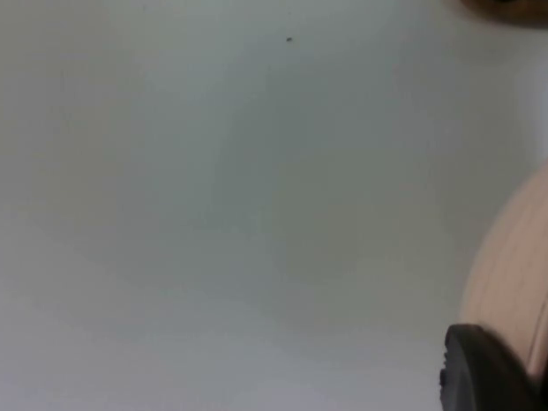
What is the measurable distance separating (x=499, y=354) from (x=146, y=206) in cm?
15.0

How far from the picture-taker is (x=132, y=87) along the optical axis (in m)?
0.21

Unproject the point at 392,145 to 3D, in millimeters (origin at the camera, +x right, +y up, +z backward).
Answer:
(51, 26, -236)

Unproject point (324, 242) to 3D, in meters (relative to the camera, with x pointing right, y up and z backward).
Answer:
(0.021, -0.016, -0.230)

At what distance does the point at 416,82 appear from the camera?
0.24 meters

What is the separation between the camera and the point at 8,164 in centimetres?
20.4

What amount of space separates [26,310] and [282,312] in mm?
100

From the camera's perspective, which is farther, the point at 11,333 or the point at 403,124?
the point at 403,124

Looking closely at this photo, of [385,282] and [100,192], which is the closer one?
[100,192]

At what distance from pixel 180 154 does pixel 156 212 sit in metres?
0.03

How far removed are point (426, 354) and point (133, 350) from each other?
0.13m

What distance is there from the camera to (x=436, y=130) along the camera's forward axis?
23.9cm

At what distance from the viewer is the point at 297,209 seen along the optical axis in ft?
0.75

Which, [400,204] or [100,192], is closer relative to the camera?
[100,192]

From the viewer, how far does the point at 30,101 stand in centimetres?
20.5

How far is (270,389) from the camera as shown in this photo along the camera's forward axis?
0.744 ft

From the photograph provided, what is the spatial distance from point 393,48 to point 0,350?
0.20 m

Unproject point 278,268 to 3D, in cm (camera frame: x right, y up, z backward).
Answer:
(0.2, -2.7, -22.6)

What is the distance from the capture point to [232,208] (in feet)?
0.73

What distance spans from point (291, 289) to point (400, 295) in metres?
0.05

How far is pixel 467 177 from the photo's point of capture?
24.3 centimetres
